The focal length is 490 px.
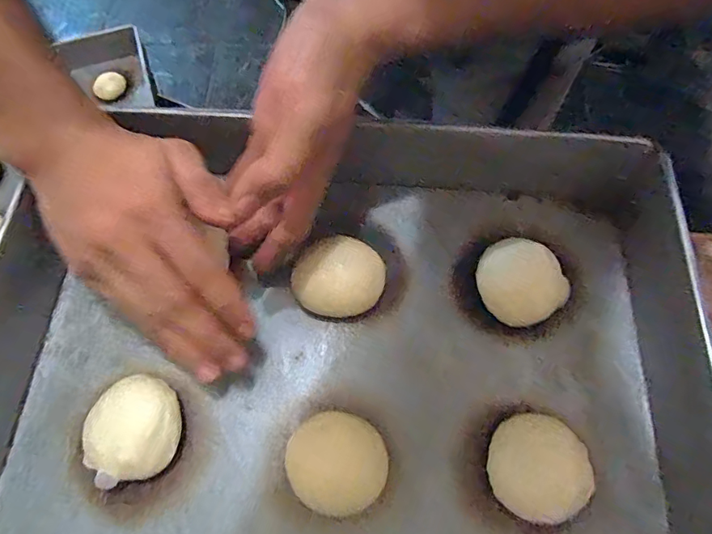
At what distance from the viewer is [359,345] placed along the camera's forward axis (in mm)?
338

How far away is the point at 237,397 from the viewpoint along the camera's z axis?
316 millimetres

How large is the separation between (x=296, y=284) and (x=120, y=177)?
12.3cm

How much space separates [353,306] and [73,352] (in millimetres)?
192

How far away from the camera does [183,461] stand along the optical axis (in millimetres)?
301

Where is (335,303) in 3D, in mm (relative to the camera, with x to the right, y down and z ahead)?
(-14, 24, 323)

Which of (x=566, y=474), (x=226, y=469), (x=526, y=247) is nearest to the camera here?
(x=566, y=474)

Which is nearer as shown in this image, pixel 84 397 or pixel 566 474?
pixel 566 474

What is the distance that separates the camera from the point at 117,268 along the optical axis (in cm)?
26.8

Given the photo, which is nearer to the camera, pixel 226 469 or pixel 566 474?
pixel 566 474

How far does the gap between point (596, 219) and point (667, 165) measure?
0.058m

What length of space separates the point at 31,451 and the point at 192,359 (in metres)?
0.121

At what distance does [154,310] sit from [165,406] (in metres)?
0.062

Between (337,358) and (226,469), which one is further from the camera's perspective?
(337,358)

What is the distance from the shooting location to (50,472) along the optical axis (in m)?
0.295

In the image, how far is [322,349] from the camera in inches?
13.02

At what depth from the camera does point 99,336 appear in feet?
1.095

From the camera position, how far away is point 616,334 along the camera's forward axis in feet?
1.079

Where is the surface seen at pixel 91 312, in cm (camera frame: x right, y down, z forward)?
(-18.5, 3.2, 33.8)

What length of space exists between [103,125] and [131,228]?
0.246 ft

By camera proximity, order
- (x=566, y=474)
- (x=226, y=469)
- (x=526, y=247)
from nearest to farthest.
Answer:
(x=566, y=474)
(x=226, y=469)
(x=526, y=247)

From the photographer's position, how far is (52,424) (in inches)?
12.08

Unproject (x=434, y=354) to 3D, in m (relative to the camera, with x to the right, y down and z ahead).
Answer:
(0.054, 0.061, 0.338)
